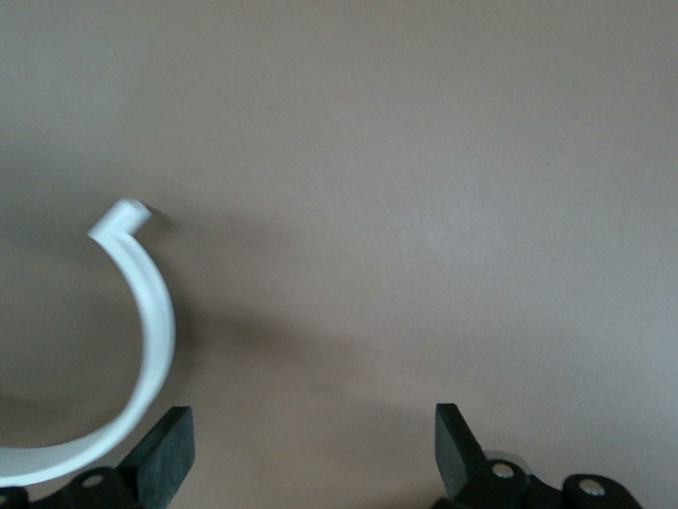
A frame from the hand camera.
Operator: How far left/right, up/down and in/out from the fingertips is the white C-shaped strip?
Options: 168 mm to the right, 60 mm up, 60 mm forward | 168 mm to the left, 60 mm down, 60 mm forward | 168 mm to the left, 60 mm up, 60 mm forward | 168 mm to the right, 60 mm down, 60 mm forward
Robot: 168 mm to the left, 60 mm down, 60 mm forward
